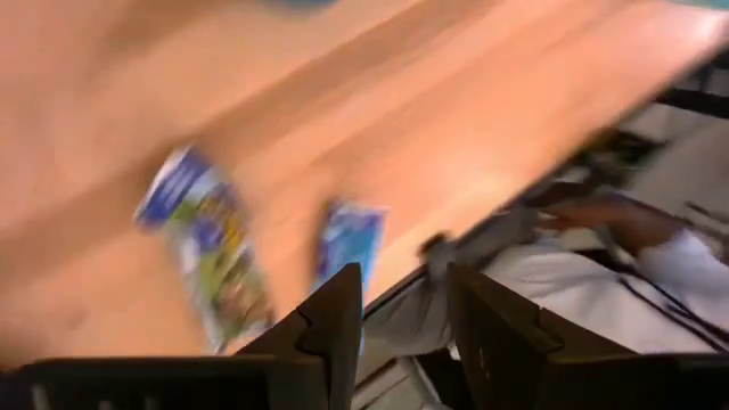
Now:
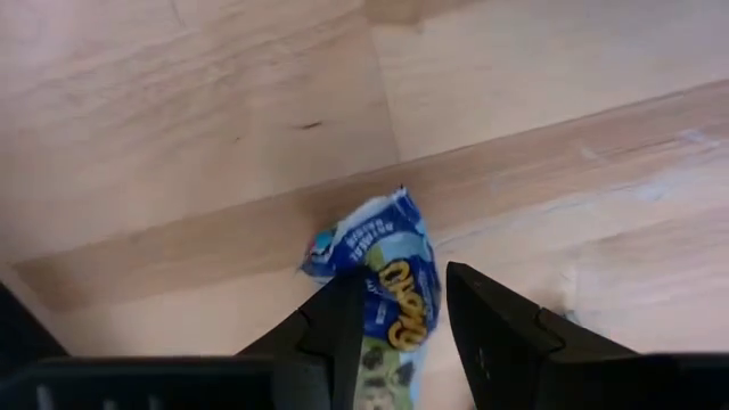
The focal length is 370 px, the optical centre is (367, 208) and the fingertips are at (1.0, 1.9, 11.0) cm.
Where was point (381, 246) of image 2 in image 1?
[195, 187]
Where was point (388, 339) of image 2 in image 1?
[220, 249]
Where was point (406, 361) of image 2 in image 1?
[237, 258]
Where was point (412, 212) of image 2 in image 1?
[205, 156]
